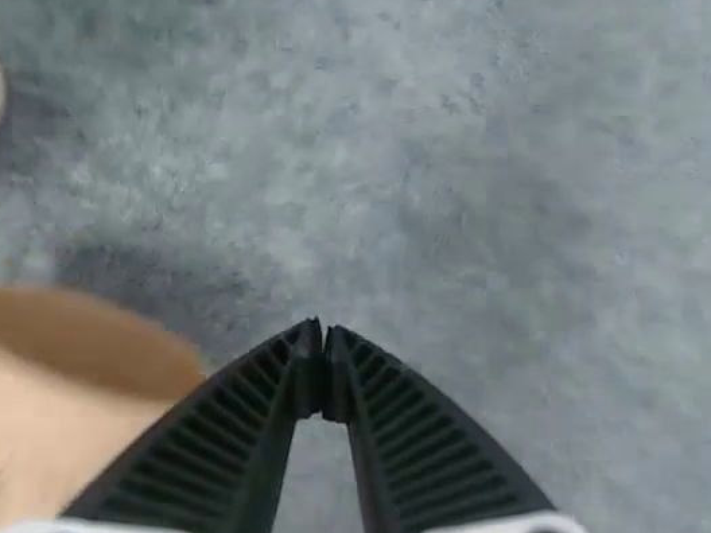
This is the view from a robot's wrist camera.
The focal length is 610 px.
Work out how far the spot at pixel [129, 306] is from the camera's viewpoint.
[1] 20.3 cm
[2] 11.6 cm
[1] 20.3 cm
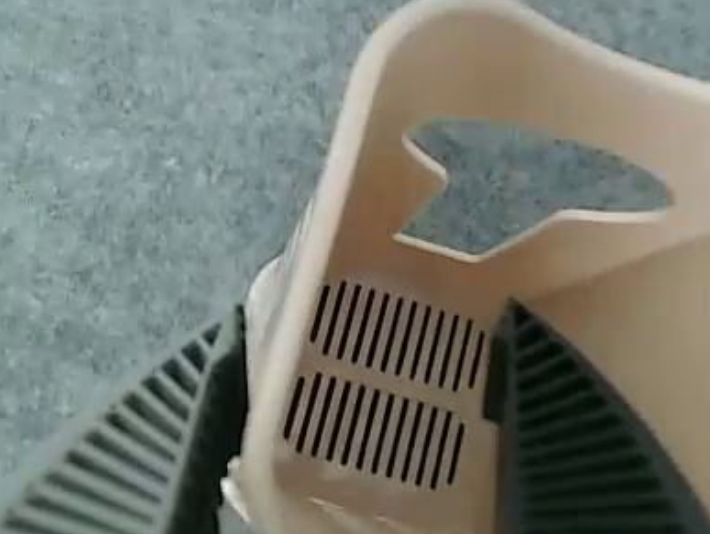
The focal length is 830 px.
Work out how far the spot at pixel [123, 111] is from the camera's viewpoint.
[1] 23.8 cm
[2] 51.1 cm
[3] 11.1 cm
[1] 23.8 cm
